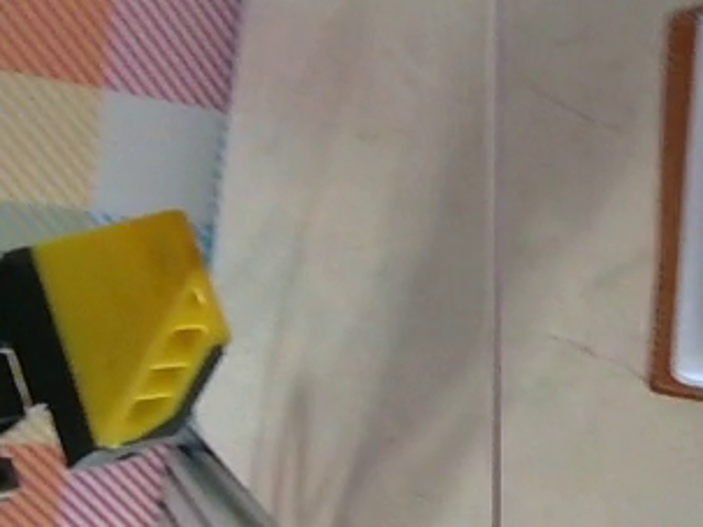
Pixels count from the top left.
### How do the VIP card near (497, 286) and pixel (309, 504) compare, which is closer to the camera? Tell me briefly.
The VIP card near (497, 286) is closer to the camera.

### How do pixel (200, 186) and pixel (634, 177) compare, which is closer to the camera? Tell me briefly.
Pixel (634, 177) is closer to the camera.

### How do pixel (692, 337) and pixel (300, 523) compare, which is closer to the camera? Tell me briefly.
Pixel (692, 337) is closer to the camera.

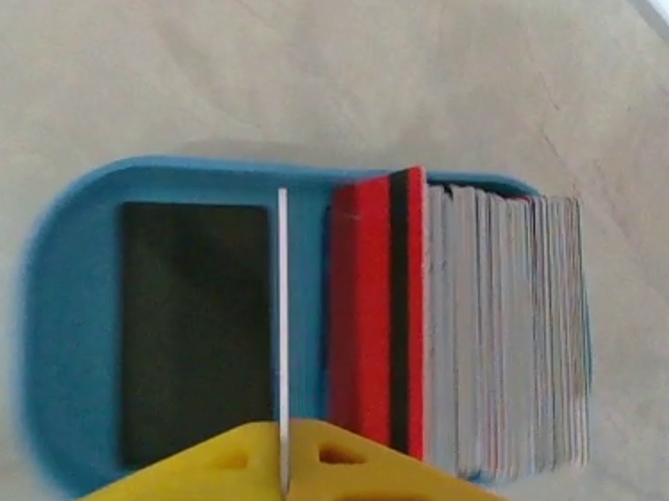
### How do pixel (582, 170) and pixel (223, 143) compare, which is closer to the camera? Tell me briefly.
Pixel (223, 143) is closer to the camera.

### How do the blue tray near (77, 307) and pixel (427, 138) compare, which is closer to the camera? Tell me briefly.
The blue tray near (77, 307) is closer to the camera.

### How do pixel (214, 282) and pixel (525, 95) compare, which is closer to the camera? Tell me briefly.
Pixel (214, 282) is closer to the camera.

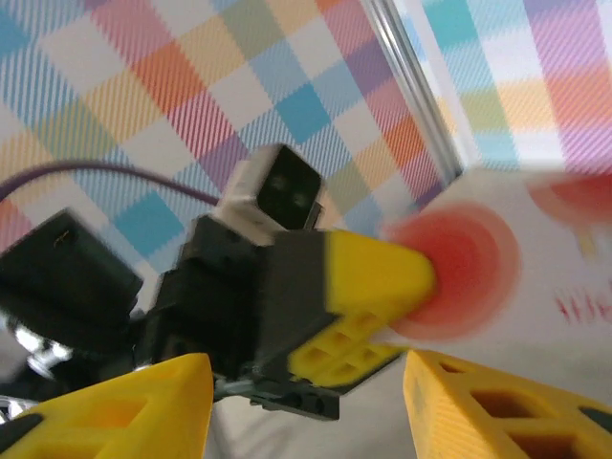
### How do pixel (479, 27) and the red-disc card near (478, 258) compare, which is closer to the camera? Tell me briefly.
The red-disc card near (478, 258) is closer to the camera.

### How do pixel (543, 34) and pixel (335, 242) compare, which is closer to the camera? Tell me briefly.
Pixel (335, 242) is closer to the camera.

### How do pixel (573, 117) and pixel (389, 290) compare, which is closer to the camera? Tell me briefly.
Pixel (389, 290) is closer to the camera.

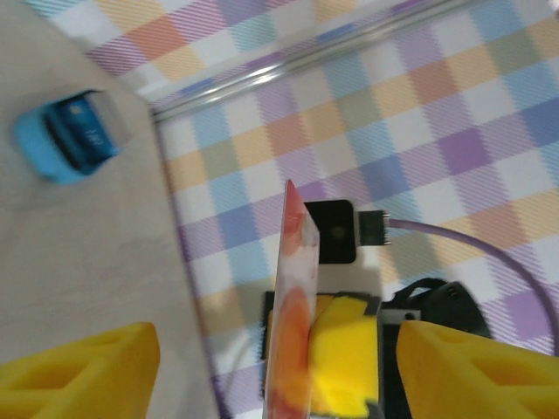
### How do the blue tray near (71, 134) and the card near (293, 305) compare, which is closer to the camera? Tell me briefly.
The card is closer to the camera.

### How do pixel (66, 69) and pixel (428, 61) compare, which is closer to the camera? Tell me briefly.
Pixel (66, 69) is closer to the camera.

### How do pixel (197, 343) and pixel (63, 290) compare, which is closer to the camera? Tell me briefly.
Pixel (63, 290) is closer to the camera.

